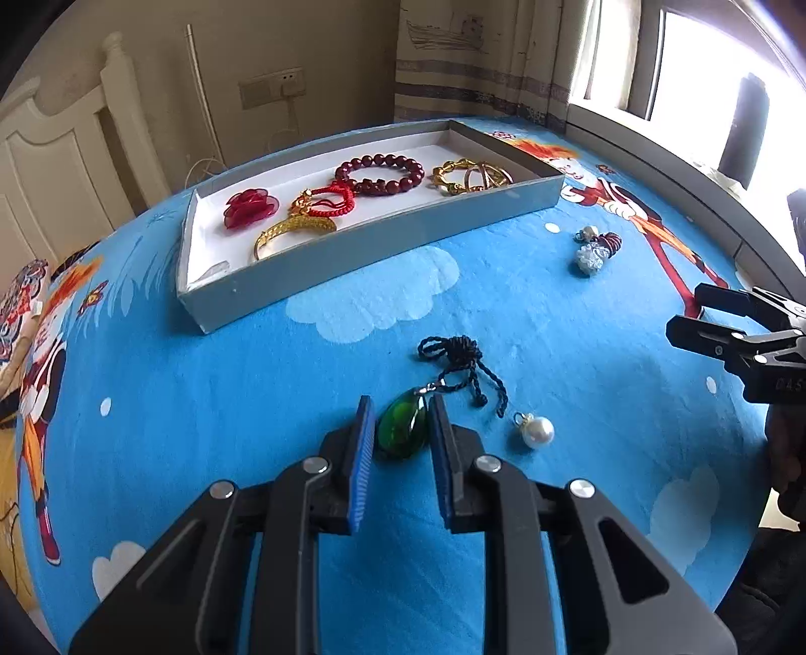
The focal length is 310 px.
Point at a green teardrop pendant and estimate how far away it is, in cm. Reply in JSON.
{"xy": [401, 433], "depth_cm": 11.7}
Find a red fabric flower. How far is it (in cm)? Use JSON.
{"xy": [250, 205], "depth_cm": 20.5}
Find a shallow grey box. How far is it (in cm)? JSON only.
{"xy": [230, 297], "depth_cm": 14.7}
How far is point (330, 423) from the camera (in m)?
0.126
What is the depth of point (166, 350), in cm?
14.9
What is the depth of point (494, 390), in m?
0.134
